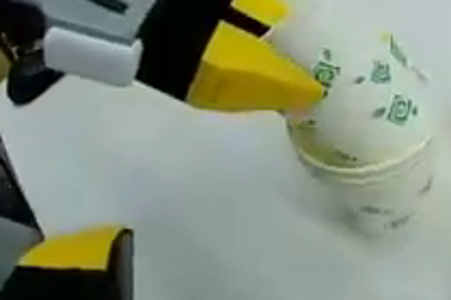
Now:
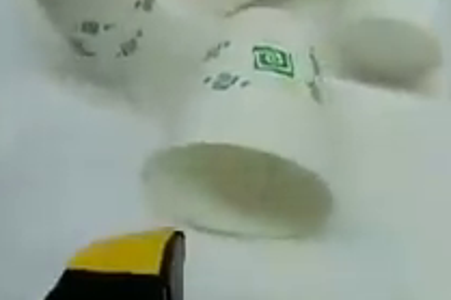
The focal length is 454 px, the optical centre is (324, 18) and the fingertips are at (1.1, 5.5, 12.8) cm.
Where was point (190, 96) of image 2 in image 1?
out of view
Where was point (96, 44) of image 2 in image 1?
[370, 218]
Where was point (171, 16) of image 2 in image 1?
[444, 183]
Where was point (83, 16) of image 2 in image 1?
[364, 203]
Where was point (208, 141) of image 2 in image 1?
out of view
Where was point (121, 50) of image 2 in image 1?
[392, 223]
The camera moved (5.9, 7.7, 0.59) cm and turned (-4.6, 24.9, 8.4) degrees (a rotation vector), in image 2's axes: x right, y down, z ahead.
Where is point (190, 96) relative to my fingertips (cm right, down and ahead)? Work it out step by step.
Match in image 1: out of view, so can't triangulate
Estimated depth ≈ 16.8 cm
Right of the camera ≈ -5.2 cm
Down from the camera ≈ 3.0 cm
From the fingertips = (right, down, depth) − fingertips = (-5.2, 3.0, 16.8) − (1.1, 5.5, 12.8) = (-6.3, -2.5, 4.0) cm
Between the fingers? no
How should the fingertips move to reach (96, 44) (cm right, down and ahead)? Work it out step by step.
Match in image 1: (370, 218)
Lens distortion: too large to triangulate
Estimated depth ≈ 21.7 cm
Right of the camera ≈ -12.0 cm
Down from the camera ≈ 1.4 cm
From the fingertips = (right, down, depth) − fingertips = (-12.0, 1.4, 21.7) − (1.1, 5.5, 12.8) = (-13.1, -4.1, 8.9) cm
Between the fingers? no
